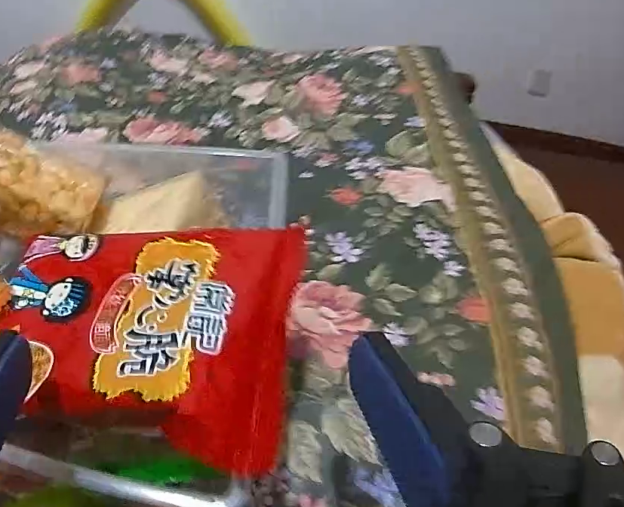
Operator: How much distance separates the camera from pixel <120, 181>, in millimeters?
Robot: about 221 mm
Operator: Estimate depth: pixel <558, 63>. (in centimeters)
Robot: about 135.8 cm
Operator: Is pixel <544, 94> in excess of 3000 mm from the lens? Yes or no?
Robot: no
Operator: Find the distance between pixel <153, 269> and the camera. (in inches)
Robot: about 5.9 in
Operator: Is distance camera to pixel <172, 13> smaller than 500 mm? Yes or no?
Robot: no
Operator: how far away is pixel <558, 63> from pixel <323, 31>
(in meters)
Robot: about 0.840 m
